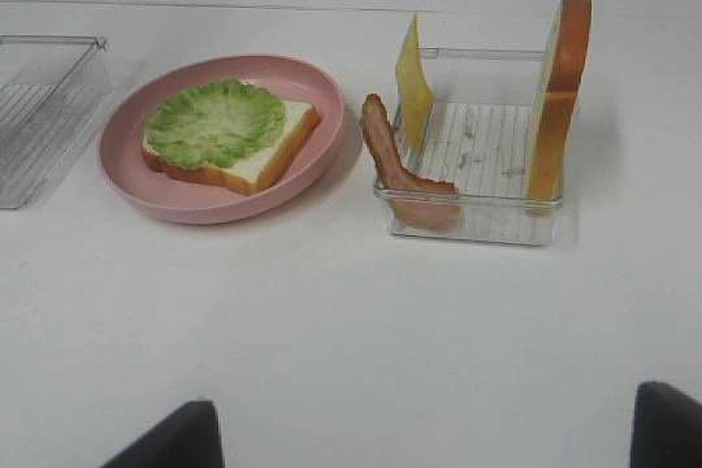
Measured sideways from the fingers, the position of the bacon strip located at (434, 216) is 0.8 in right.
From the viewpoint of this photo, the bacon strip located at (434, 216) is 18.4 in away.
